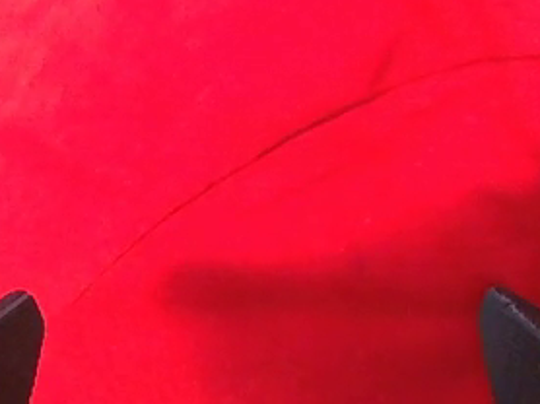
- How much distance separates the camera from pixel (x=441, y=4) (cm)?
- 15.1 centimeters
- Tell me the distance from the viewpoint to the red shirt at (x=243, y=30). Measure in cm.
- 16.7 centimeters
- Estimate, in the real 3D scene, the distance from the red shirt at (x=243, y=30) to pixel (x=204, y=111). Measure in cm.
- 2.0 centimeters
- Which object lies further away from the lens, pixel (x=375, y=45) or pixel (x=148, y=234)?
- pixel (x=148, y=234)
